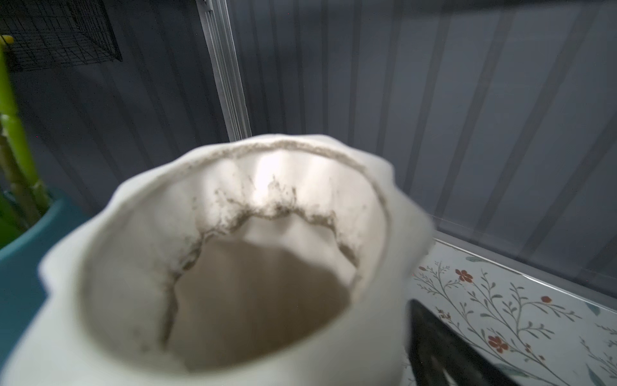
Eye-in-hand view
Prompt: the vase at pixel (187, 318) less than 2 cm from the end effector fingertips
True or false?
Response: false

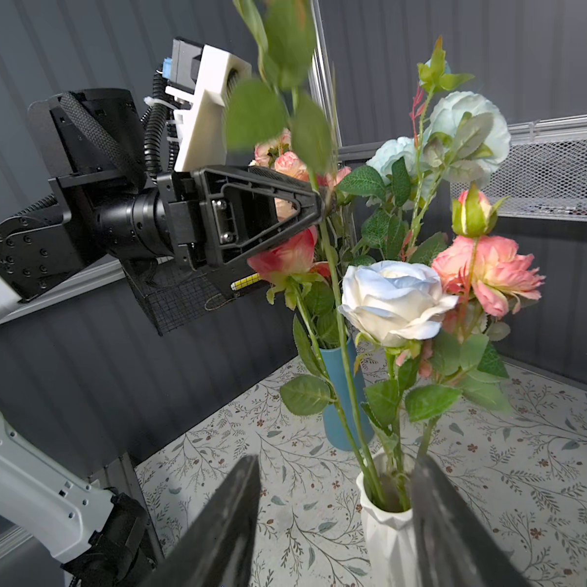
Prompt: the white vase less than 40 cm from the end effector fingertips
True or false?
Response: true

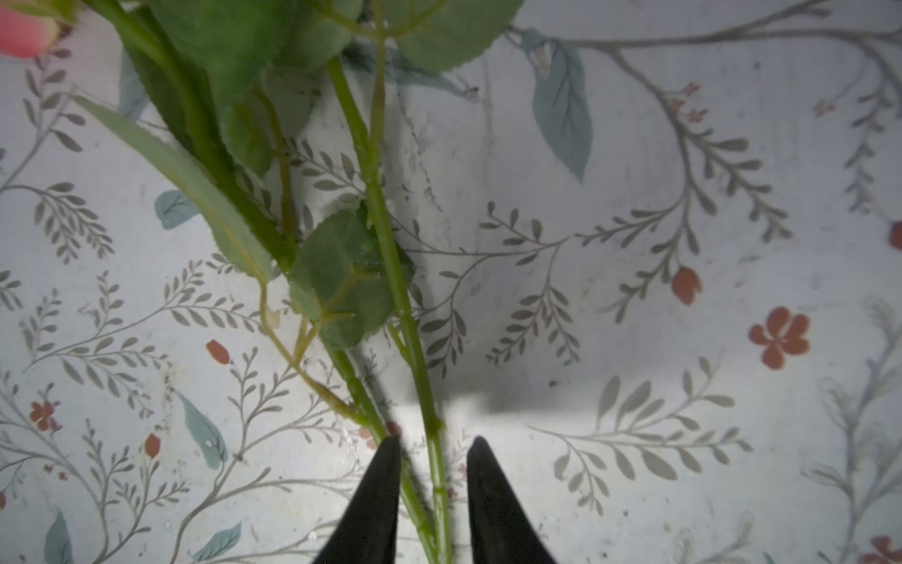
Prompt: the thin green stem at pixel (380, 218) less than 9 cm from the end effector fingertips
True or false?
Response: true

